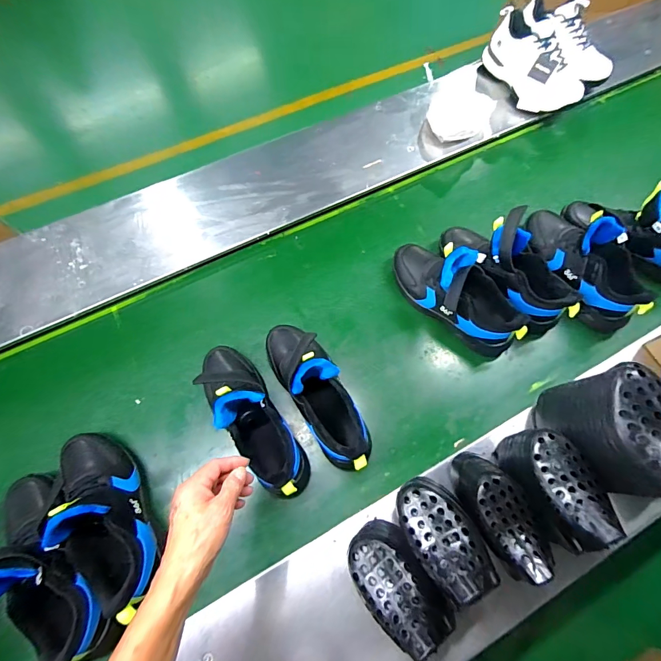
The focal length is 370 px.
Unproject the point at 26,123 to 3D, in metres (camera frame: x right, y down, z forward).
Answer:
(-1.654, -1.126, 2.000)

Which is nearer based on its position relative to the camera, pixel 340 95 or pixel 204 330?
pixel 204 330

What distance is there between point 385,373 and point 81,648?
1.981ft

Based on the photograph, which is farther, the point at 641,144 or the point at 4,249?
the point at 641,144

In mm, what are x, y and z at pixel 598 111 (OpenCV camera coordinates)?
(723, -590, 993)

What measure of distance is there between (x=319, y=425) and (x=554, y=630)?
1169 mm

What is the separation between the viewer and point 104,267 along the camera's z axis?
748 mm

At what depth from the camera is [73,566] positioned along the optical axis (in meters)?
0.517

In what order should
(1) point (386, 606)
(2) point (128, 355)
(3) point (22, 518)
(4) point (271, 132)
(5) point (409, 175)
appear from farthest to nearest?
(4) point (271, 132) → (5) point (409, 175) → (2) point (128, 355) → (3) point (22, 518) → (1) point (386, 606)

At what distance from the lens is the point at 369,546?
474mm

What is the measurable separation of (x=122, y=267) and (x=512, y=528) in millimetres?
809

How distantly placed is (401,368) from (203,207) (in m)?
0.553

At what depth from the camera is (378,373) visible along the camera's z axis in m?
0.727

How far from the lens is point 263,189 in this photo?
0.835m

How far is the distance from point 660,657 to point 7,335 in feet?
6.248

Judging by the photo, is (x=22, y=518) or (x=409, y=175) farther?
(x=409, y=175)

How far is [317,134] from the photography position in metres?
0.945

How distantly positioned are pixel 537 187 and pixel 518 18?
1.412 ft

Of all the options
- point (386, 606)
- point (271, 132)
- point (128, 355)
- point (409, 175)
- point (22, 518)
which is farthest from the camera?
point (271, 132)

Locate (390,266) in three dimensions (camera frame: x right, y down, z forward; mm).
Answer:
(127, -136, 785)

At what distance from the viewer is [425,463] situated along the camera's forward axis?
65.8 cm

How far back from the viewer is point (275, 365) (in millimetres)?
677

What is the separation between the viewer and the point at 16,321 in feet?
2.332
